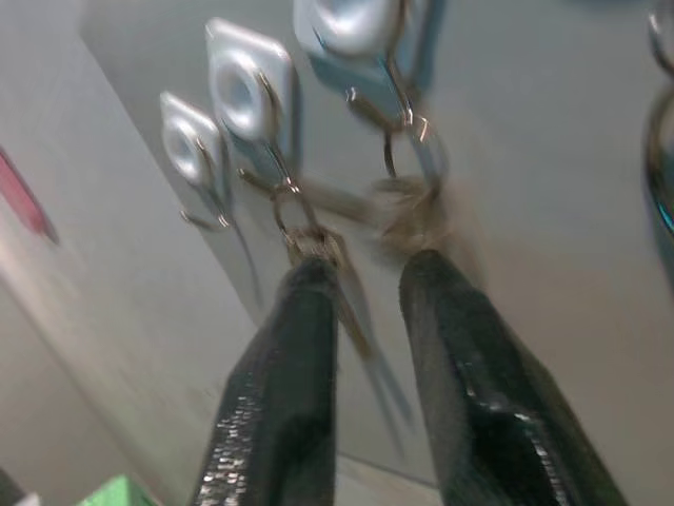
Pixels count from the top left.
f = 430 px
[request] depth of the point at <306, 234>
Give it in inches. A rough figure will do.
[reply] Roughly 7 inches
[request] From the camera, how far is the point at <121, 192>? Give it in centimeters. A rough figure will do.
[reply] Roughly 32 centimeters
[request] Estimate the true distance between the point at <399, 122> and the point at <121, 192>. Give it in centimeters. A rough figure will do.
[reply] Roughly 26 centimeters
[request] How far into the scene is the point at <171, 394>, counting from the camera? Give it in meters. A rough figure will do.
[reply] Roughly 0.55 meters
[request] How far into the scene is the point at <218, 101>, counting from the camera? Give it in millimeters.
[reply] Roughly 162 millimeters
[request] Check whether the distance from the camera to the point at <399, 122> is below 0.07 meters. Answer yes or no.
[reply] No
